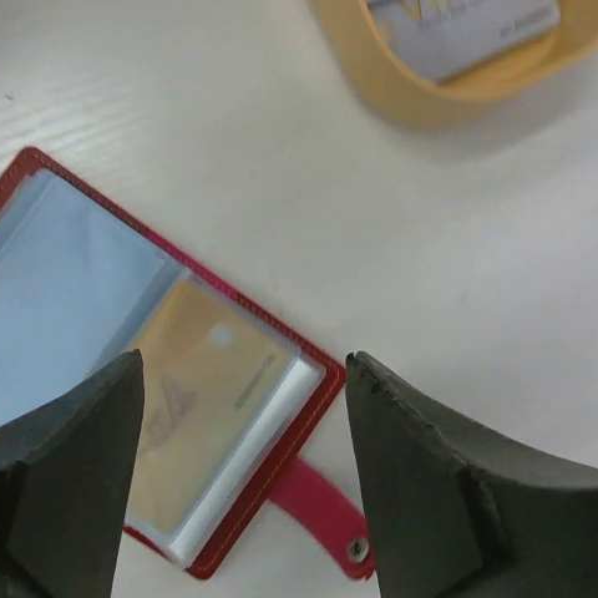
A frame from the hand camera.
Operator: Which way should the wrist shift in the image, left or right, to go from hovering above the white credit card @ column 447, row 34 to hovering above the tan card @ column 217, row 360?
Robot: Left
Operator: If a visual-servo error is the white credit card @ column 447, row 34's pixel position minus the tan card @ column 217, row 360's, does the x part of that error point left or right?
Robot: Right
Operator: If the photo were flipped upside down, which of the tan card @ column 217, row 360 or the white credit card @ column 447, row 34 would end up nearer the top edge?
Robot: The tan card
